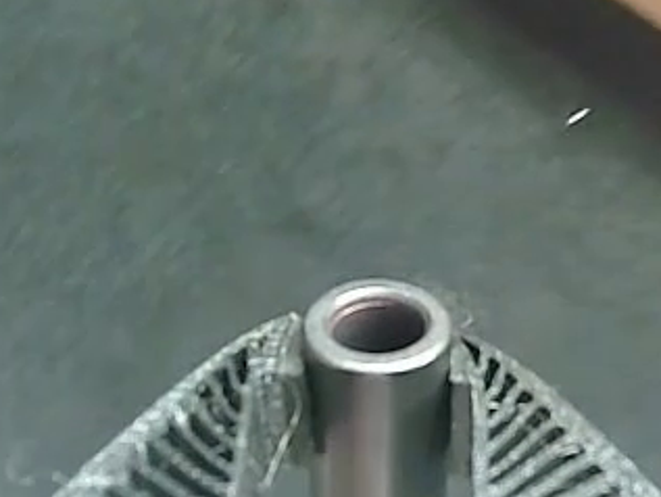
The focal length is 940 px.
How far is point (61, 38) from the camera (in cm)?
26.8
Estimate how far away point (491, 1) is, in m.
0.26
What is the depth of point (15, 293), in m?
0.24
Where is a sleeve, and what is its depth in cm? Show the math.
Location: (378, 450)
Opposite edges: (311, 428), (449, 428)
Size in the image = 449 - 311 = 138 px
Physical size ≈ 1.8 cm
Distance from the camera = focal length × physical size / size in the image = 940 × 1.8 / 138 = 12.3 cm
